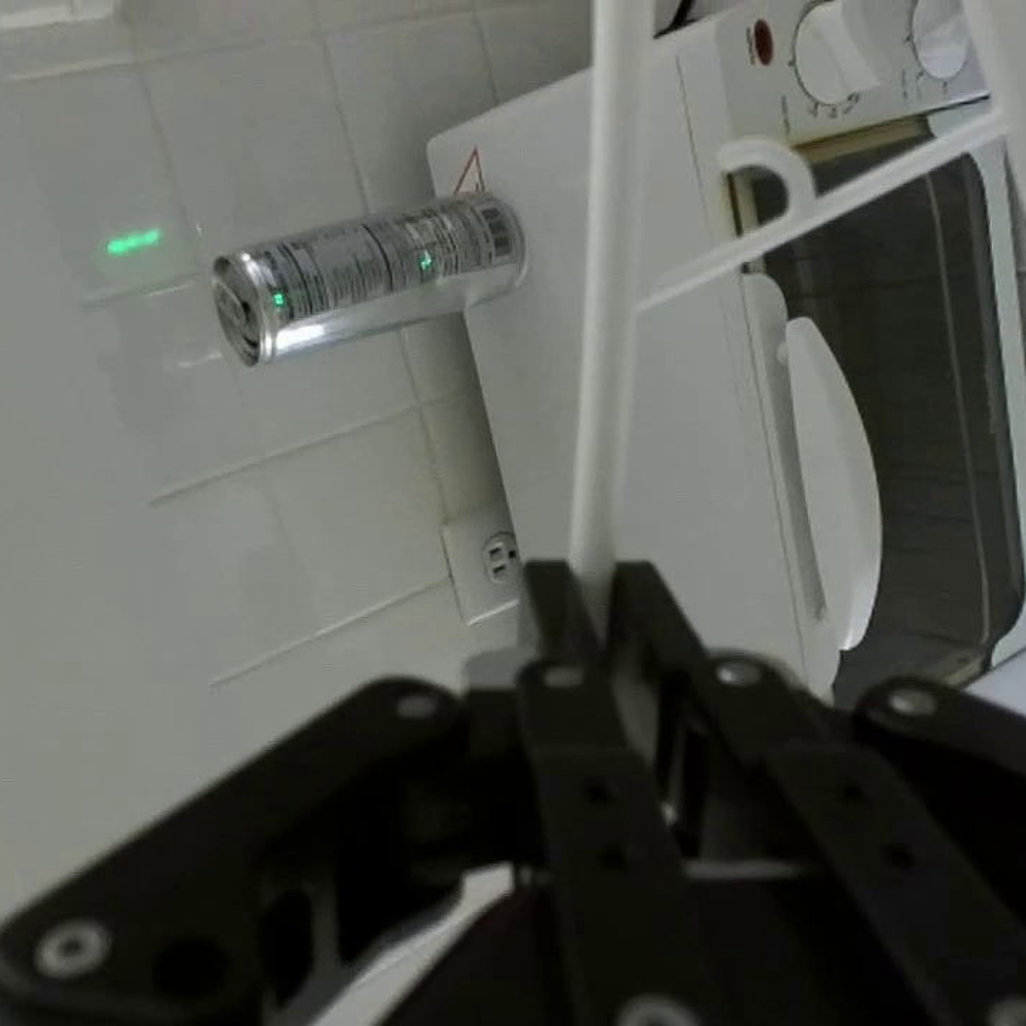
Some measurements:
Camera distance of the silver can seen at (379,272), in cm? 51.3 cm
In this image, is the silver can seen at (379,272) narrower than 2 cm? no
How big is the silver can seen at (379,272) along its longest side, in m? 0.162 m
